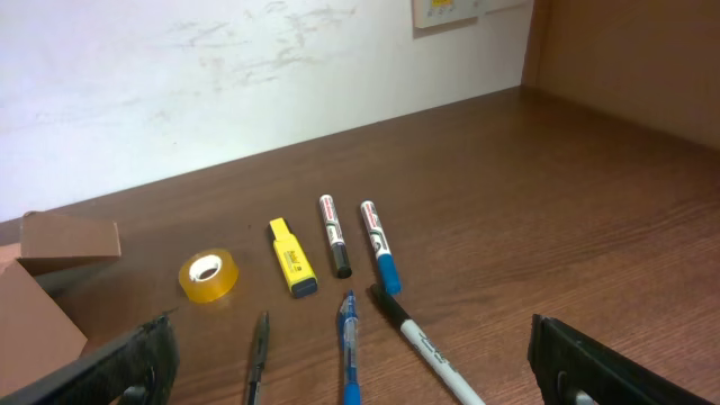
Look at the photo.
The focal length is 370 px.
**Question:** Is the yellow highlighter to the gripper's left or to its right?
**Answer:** Should be left.

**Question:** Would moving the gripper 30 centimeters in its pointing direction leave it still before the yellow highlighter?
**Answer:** No.

